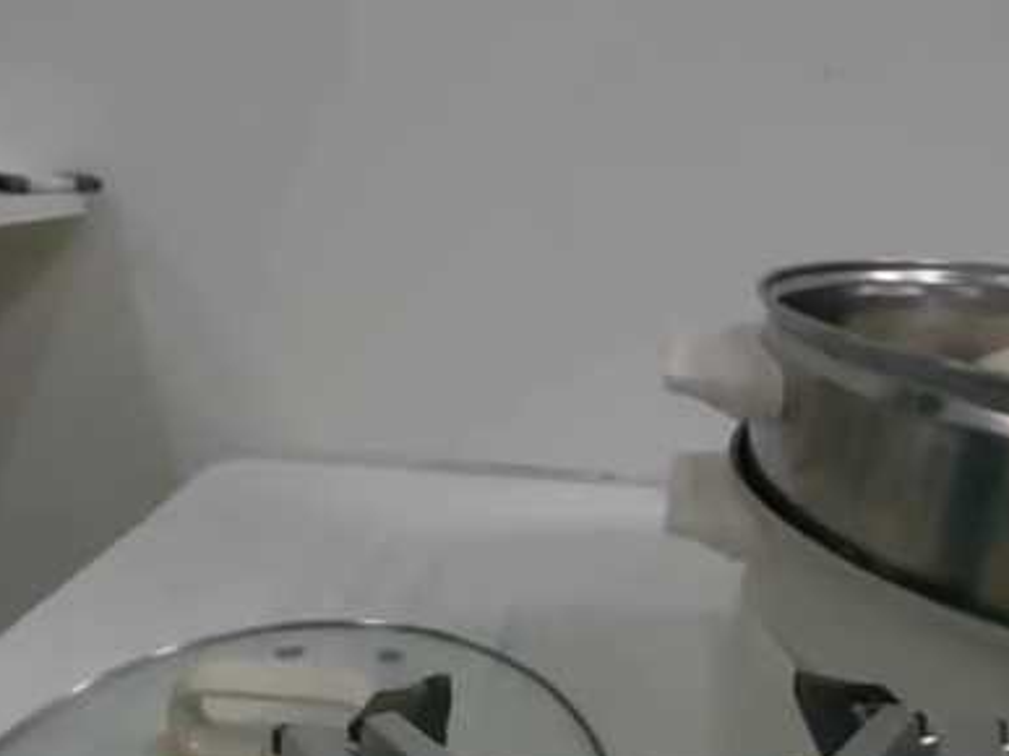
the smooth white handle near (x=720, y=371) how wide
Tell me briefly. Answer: Measured across, the smooth white handle near (x=720, y=371) comes to 4.4 cm.
